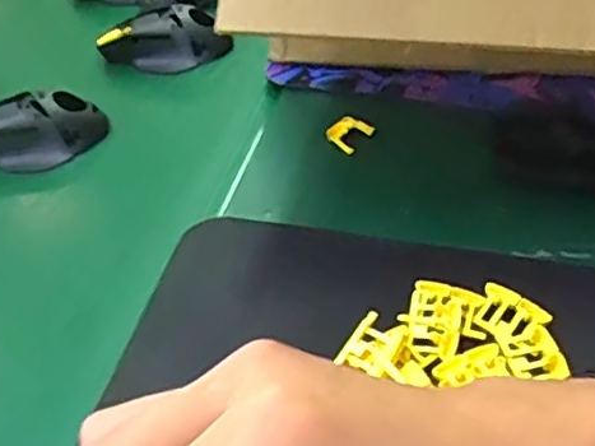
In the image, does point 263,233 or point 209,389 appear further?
point 263,233

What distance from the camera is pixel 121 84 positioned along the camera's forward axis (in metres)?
0.639

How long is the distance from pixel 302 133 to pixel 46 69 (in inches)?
23.12

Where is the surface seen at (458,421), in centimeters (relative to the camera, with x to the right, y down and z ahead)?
(5.1, 6.3, 22.8)

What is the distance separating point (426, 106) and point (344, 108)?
5.9cm

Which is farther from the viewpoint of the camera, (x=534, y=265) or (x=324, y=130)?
(x=324, y=130)

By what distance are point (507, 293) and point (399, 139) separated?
0.151 metres

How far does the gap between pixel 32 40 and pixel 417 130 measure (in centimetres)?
67.0

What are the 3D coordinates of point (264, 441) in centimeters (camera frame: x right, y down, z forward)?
(-0.9, 5.6, 18.6)

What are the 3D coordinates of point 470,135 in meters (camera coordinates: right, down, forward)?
(0.116, -0.059, 0.482)

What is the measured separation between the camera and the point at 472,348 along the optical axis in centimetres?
36.4

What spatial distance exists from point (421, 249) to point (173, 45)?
0.300 metres

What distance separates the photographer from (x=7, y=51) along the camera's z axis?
0.941 meters

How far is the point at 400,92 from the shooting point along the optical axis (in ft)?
1.725

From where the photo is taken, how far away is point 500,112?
50.5 cm

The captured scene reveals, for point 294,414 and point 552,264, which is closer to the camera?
point 294,414

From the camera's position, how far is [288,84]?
0.551m

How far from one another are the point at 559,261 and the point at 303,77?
0.244 meters

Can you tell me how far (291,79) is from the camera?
55.2 centimetres

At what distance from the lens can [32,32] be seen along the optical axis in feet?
3.166

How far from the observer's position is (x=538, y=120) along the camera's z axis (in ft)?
1.590

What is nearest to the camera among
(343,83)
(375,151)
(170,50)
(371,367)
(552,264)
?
(371,367)

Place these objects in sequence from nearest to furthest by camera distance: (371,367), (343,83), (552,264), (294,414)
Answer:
(294,414) → (371,367) → (552,264) → (343,83)
